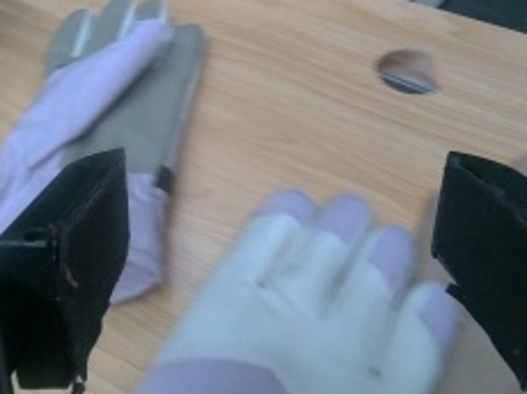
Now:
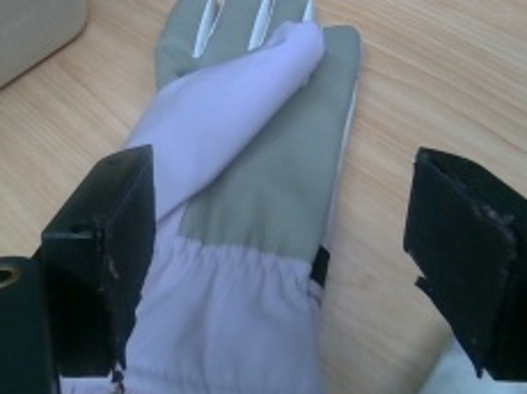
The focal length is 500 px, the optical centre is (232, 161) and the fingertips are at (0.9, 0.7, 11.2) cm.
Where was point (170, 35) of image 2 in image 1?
[56, 44]
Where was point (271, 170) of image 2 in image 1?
[128, 121]
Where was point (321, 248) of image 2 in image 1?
[164, 167]
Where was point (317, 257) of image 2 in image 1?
[161, 173]
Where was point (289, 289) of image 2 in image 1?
[136, 190]
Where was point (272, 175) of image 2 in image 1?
[128, 124]
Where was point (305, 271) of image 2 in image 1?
[150, 180]
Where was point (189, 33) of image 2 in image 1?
[69, 40]
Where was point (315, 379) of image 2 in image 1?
[154, 244]
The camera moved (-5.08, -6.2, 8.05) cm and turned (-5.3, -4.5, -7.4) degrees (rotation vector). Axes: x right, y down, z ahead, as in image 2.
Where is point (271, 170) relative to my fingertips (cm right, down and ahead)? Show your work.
In image 1: (128, 121)
Lens distortion: small
Corrected for the turn = (128, 121) rotated by (5.3, 4.5, 7.4) degrees = (176, 64)
Parallax in y = 64 - 170 = -106 px
Pixels from centre = 64 - 161 = -97 px
Depth = (focal length * move down - pixels from centre * move ahead) / parallax = (500 * (-6.2) - (-97) * 8.05) / (-106) = (-3100 - (-780.85)) / (-106) = -2319.15 / (-106) = 21.9 cm
Right of the camera = (x - centre x) * depth / focal length = (271 - 232) * 21.9 / 500 = 1.7 cm
Down from the camera = (y - centre y) * depth / focal length = (170 - 161) * 21.9 / 500 = 0.4 cm
From the fingertips = (right, down, depth) - fingertips = (1.7, 0.4, 21.9) - (0.9, 0.7, 11.2) = (0.8, -0.3, 10.7) cm
Would the fingertips close on that exact spot? no
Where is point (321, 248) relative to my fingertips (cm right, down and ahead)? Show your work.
In image 1: (164, 167)
Lens distortion: small
Corrected for the turn = (164, 167) rotated by (5.3, 4.5, 7.4) degrees = (206, 115)
Parallax in y = 115 - 248 = -133 px
Pixels from centre = 115 - 161 = -46 px
Depth = (focal length * move down - pixels from centre * move ahead) / parallax = (500 * (-6.2) - (-46) * 8.05) / (-133) = (-3100 - (-370.3)) / (-133) = -2729.7 / (-133) = 20.5 cm
Right of the camera = (x - centre x) * depth / focal length = (321 - 232) * 20.5 / 500 = 3.6 cm
Down from the camera = (y - centre y) * depth / focal length = (248 - 161) * 20.5 / 500 = 3.6 cm
From the fingertips = (right, down, depth) - fingertips = (3.6, 3.6, 20.5) - (0.9, 0.7, 11.2) = (2.7, 2.9, 9.3) cm
Would the fingertips close on that exact spot? no
